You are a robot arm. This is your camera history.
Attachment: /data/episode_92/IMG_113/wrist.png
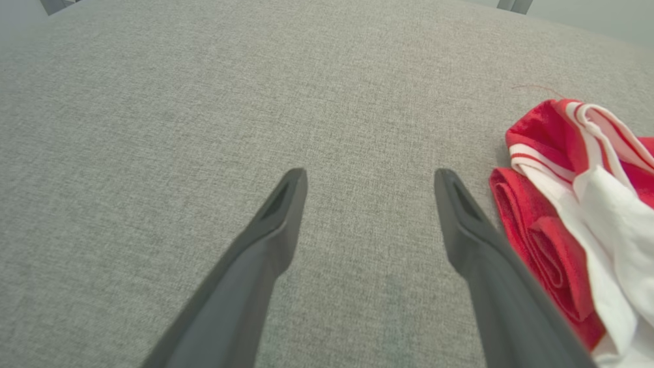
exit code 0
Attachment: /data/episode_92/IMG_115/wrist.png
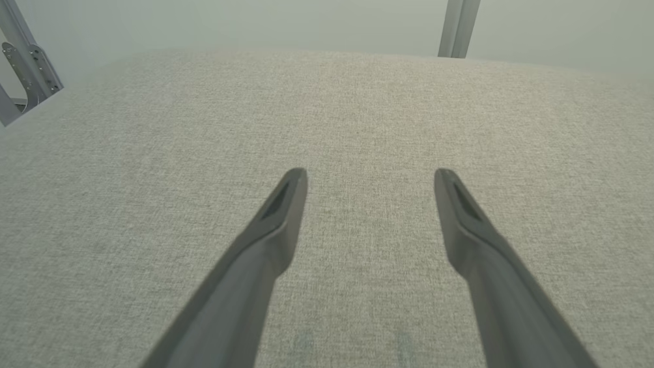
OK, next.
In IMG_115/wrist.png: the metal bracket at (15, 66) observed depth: 0.770 meters
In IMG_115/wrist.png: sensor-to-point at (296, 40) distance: 0.710 meters
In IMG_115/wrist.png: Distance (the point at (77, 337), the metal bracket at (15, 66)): 0.931 meters
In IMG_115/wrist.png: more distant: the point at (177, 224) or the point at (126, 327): the point at (177, 224)
